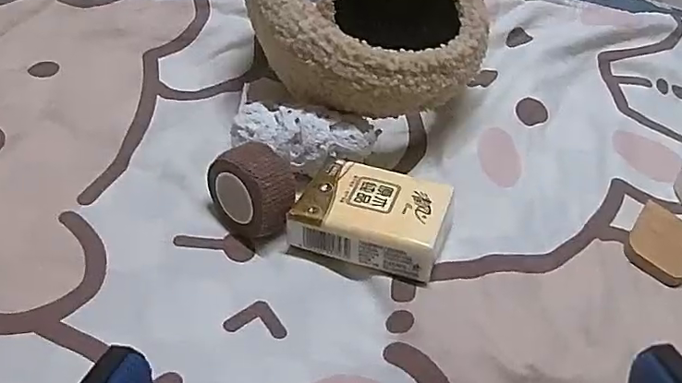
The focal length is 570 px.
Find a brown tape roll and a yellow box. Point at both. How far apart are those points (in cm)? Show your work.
Brown tape roll: pixel (250, 183), depth ≈ 27.0 cm
Yellow box: pixel (369, 216), depth ≈ 27.3 cm
Offset in the image plane ≈ 5.9 cm
Depth offset = 27.3 − 27.0 = 0.3 cm
Straight-line distance = √(offset in the image plane² + depth offset²) = √(5.9² + 0.3²) = 5.9 cm
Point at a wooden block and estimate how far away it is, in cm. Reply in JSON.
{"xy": [661, 241], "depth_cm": 30.4}
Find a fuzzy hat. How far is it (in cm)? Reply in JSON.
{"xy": [394, 32], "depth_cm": 38.9}
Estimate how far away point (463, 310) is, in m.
0.263
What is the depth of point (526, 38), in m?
0.421
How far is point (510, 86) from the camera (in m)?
0.387
